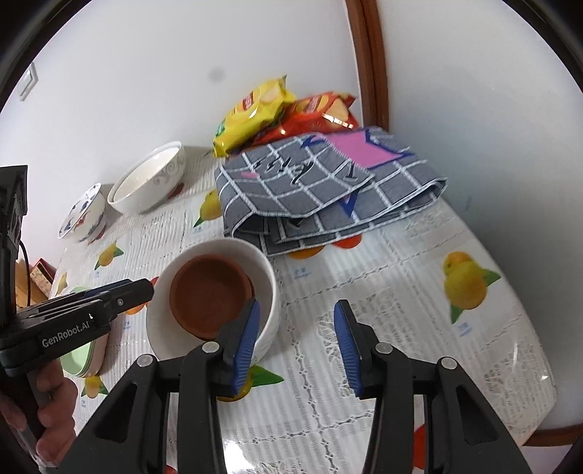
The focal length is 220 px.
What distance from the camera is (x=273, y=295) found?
0.151 m

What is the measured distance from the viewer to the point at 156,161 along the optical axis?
42.6 cm

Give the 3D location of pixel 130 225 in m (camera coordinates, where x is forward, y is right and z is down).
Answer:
(0.366, -0.336, -0.047)

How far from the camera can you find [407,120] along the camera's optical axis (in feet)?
1.323

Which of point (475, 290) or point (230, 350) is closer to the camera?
point (230, 350)

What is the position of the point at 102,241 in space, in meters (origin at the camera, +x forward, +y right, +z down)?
(0.368, -0.439, -0.017)

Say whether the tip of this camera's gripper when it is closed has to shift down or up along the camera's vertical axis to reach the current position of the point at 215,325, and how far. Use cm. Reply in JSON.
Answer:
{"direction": "down", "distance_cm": 2.6}

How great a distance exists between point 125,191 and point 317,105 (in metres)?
0.443

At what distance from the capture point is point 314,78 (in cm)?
41.4

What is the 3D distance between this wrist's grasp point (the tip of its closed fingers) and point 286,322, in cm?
7.8

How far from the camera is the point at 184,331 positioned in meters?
0.179

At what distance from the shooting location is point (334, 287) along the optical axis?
0.212 meters

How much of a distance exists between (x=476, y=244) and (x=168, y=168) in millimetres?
470

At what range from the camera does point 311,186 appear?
0.867 ft

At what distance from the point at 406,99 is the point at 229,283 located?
497 mm

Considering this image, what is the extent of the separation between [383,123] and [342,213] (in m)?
0.405

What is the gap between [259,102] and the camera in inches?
12.72

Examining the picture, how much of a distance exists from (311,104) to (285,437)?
1.558 feet

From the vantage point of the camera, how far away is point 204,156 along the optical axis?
0.460 m

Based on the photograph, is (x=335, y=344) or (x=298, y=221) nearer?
(x=335, y=344)

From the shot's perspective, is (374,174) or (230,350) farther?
(374,174)

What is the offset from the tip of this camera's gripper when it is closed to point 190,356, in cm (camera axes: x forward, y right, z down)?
(-6.1, -3.9, 0.3)

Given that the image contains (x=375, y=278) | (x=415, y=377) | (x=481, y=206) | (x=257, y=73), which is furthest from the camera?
(x=257, y=73)

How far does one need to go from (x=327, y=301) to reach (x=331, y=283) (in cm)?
1.9

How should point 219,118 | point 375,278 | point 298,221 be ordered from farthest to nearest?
point 219,118 → point 298,221 → point 375,278

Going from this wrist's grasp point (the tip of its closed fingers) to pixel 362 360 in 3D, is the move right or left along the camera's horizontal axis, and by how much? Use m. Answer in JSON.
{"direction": "right", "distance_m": 0.023}

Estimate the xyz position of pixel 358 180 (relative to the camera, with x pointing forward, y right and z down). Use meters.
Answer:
(0.249, 0.074, -0.080)
